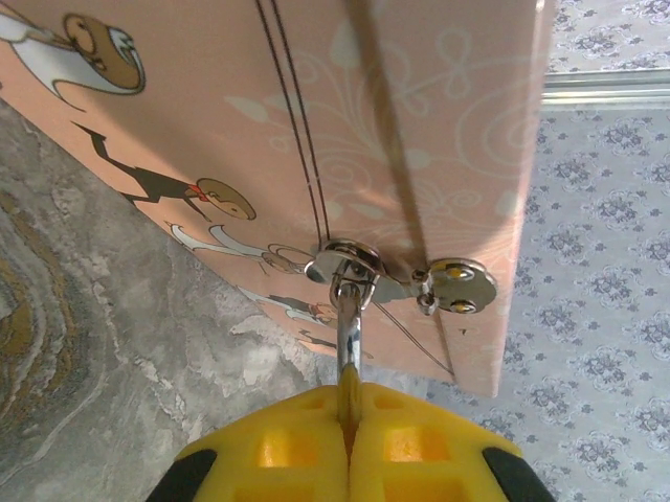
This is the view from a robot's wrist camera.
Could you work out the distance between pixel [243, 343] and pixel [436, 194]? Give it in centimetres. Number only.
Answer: 10.7
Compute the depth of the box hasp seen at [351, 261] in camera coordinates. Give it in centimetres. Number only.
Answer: 8.5
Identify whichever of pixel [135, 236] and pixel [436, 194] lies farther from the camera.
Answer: pixel [135, 236]
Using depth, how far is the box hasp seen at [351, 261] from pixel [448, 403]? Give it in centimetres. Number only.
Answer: 60.7
